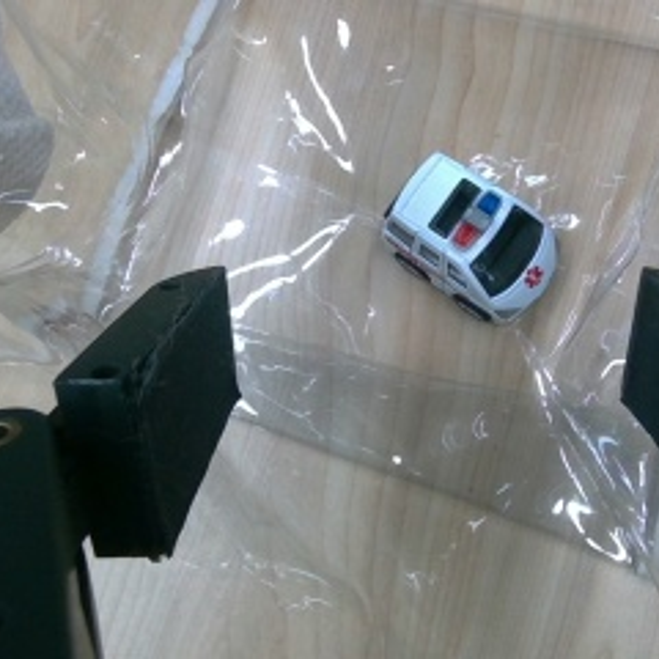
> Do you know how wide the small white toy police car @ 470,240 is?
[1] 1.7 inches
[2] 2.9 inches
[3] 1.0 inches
1
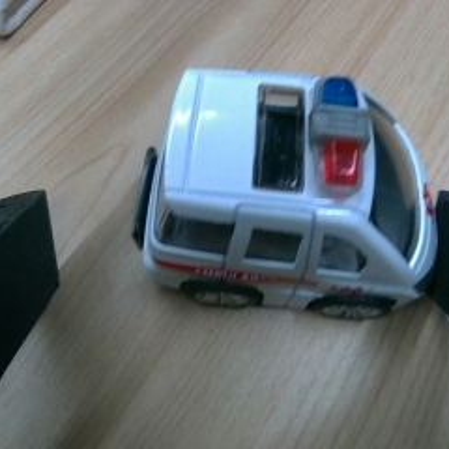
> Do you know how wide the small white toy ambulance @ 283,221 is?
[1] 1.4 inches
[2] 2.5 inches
2
